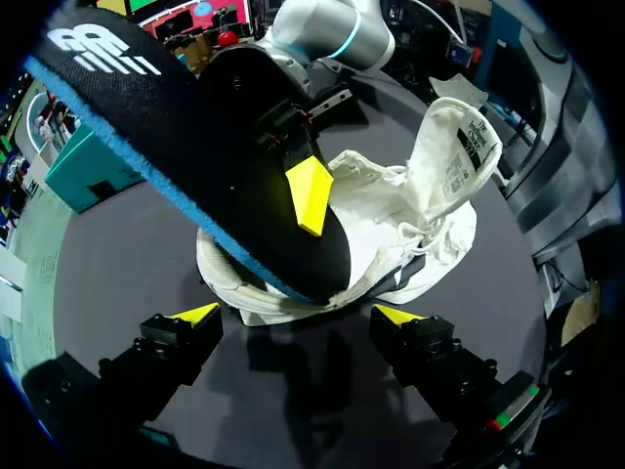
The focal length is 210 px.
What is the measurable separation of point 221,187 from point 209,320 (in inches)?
2.32

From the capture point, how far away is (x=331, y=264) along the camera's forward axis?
0.12 meters

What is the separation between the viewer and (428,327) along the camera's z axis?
66mm

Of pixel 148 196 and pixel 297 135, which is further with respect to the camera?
pixel 148 196

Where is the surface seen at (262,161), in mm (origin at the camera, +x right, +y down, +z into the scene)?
(-22, -37, 100)

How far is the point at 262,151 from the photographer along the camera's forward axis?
4.11 inches

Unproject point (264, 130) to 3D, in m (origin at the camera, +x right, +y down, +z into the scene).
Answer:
(-0.033, -0.082, 0.148)

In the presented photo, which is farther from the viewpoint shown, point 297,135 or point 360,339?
point 360,339

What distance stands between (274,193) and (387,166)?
242 mm

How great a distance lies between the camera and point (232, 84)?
0.12m

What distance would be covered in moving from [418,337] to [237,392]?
18.3cm

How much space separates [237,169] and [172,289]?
0.20 metres

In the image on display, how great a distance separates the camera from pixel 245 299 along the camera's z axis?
0.399 feet

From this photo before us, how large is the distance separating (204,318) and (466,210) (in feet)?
0.80

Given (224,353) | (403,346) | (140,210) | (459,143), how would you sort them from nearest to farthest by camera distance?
(403,346) → (459,143) → (224,353) → (140,210)

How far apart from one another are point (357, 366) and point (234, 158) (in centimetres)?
19.8

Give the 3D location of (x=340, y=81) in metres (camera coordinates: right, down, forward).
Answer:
(0.092, -0.408, 0.439)

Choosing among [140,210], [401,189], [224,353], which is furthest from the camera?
[140,210]

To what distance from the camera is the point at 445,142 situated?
0.367ft

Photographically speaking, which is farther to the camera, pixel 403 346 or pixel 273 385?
pixel 273 385

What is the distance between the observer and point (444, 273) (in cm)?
17.1

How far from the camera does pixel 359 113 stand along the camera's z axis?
1.158ft

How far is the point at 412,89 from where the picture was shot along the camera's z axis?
1977 mm
